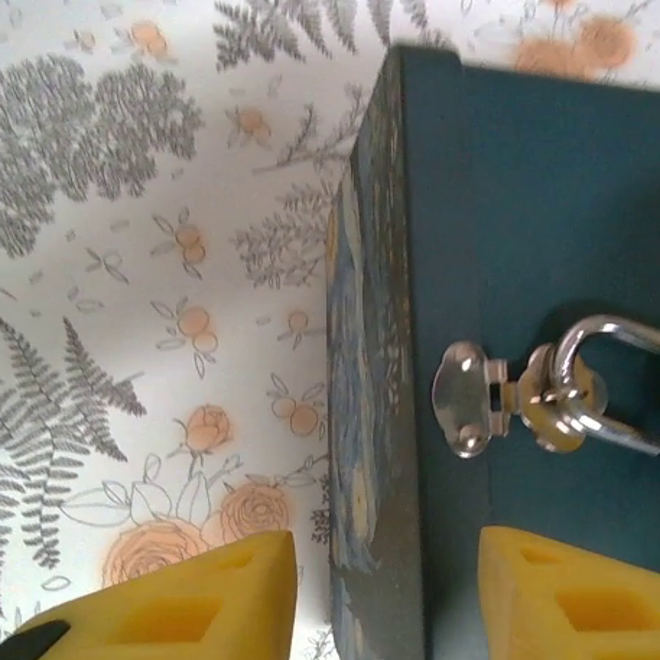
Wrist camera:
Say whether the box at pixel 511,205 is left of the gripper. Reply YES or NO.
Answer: NO
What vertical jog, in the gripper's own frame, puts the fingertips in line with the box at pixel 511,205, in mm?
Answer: The gripper's vertical error to the box at pixel 511,205, expressed in its own frame, is 45 mm up.
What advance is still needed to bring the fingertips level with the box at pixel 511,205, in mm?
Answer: In the pointing direction, the distance still to close between the jaws and the box at pixel 511,205 is 61 mm.
